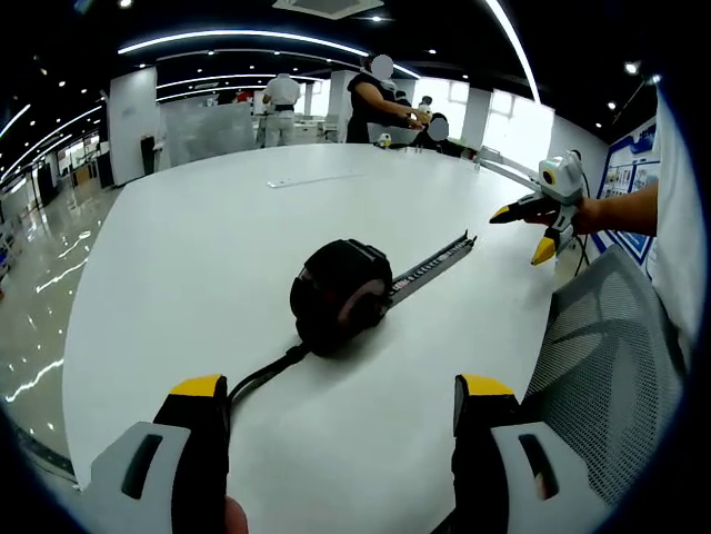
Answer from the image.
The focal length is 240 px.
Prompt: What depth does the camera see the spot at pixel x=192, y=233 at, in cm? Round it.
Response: In this image, the depth of the spot at pixel x=192, y=233 is roughly 32 cm.

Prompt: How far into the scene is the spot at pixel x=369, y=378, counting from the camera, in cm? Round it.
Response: From the lens, the spot at pixel x=369, y=378 is about 18 cm away.

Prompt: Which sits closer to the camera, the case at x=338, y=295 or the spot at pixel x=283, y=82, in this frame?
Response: Between the case at x=338, y=295 and the spot at pixel x=283, y=82, the one closer to the camera is the case at x=338, y=295.

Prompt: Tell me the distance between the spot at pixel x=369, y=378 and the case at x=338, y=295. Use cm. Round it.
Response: The real-world distance between the spot at pixel x=369, y=378 and the case at x=338, y=295 is approximately 8 cm.

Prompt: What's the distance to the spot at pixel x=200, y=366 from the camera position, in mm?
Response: Relative to the camera, the spot at pixel x=200, y=366 sits at a depth of 158 mm.

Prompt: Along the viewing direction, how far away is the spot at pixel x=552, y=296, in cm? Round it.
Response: Looking through the camera, the spot at pixel x=552, y=296 is about 30 cm away.

